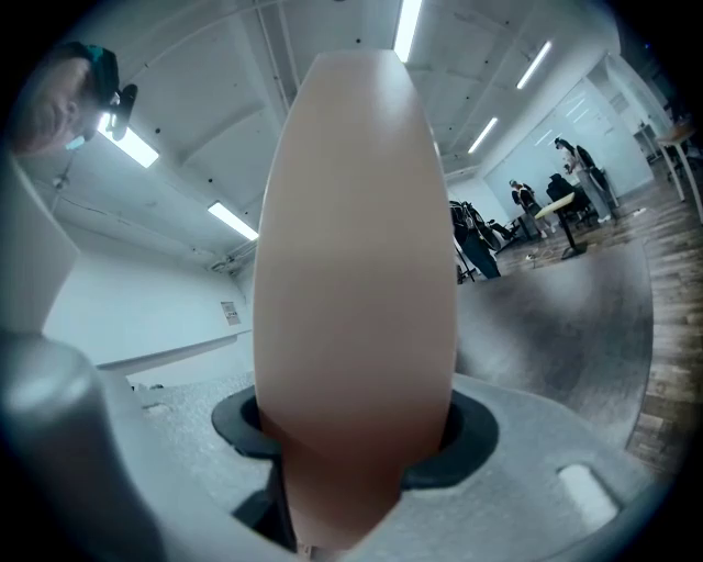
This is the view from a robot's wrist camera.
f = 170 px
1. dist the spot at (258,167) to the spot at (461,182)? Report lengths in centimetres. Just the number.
548
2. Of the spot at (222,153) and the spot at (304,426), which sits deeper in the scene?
spot at (222,153)
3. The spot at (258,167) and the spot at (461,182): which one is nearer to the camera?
spot at (258,167)
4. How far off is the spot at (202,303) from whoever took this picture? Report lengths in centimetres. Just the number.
257
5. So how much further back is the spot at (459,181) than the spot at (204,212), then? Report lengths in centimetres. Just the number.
203
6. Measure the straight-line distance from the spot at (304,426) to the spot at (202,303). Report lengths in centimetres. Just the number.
381
